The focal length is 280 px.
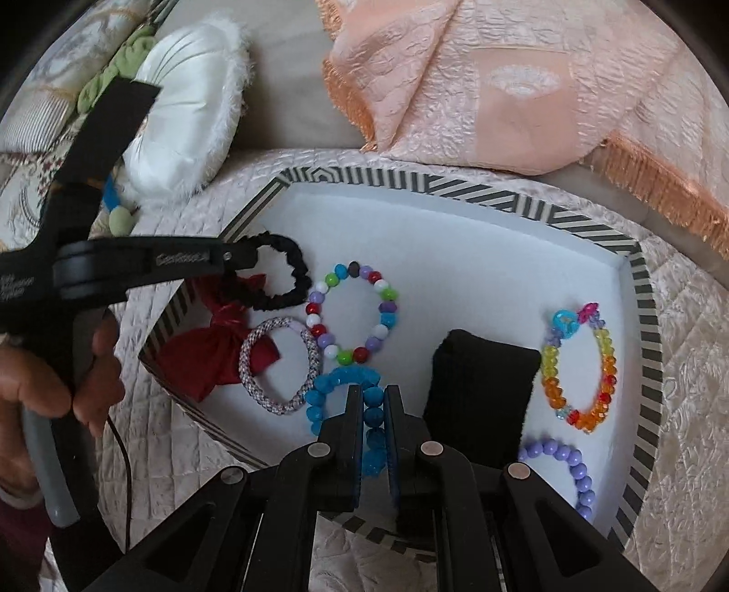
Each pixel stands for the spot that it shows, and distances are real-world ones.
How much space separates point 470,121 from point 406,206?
0.123 m

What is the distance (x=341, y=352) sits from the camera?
168mm

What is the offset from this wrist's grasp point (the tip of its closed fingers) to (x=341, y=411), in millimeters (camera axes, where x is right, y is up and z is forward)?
(-15, -12, 21)

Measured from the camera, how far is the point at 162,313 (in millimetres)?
178

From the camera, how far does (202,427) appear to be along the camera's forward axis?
12.8 centimetres

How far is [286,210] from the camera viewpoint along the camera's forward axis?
0.868 feet

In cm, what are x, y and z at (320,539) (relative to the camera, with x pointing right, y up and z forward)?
(-2.6, -12.1, 12.1)

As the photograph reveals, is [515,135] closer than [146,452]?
No

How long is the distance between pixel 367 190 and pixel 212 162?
274 millimetres

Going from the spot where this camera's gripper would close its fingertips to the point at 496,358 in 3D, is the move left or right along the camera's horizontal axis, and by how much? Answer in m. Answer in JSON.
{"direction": "right", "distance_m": 0.061}

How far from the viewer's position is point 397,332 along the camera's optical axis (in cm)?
17.3

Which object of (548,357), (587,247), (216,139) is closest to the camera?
(548,357)

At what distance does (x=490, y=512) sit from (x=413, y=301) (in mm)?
141

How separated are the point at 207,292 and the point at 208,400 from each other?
8.1 cm

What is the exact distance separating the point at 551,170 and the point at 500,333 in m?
0.196

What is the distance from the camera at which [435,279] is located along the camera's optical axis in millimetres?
188

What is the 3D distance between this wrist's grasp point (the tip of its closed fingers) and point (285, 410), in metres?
0.060

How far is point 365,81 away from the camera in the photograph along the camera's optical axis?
0.234 meters

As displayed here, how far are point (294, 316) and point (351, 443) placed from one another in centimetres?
13.0

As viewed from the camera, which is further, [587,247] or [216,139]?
[216,139]

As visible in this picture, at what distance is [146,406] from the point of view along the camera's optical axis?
18.3 cm

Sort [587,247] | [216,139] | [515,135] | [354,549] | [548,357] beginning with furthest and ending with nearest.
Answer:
[216,139] → [515,135] → [587,247] → [548,357] → [354,549]

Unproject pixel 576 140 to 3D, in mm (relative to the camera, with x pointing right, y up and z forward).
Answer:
(188, 164, 158)

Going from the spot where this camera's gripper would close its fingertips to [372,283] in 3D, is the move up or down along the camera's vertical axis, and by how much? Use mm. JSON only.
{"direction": "up", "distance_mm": 64}

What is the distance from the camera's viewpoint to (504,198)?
179 millimetres

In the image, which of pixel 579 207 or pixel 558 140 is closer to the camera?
pixel 558 140

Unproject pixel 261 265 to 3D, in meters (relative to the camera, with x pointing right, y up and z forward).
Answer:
(-0.091, 0.049, 0.227)
